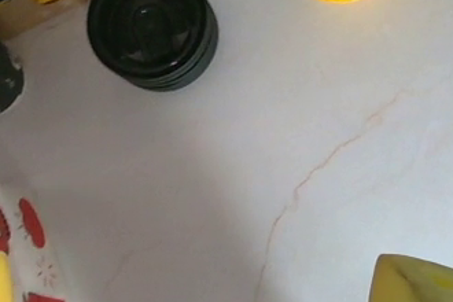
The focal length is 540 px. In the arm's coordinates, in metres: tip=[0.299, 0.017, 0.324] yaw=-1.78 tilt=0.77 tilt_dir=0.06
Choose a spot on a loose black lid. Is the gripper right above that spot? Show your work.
Loose black lid: at (153, 24)
Where the gripper would land: (301, 247)
Offset right in the picture ≈ -0.097 m
Offset up in the picture ≈ 0.160 m
Picture right, in the arm's axes = (cos(yaw), sin(yaw)) = (cos(-1.78), sin(-1.78)) = (-0.208, -0.978)
Picture up, in the arm's axes = (-sin(yaw), cos(yaw)) = (0.978, -0.208)
Move = offset right × picture right + offset up × picture up = -0.097 × (-0.208, -0.978) + 0.160 × (0.978, -0.208) = (0.177, 0.062) m
Target = tip + move = (0.299, 0.017) + (0.177, 0.062) = (0.476, 0.079) m
Distance to move = √(0.177² + 0.062²) = 0.188 m
Lined up (within 0.02 m)? 0.188 ≥ 0.02, so no
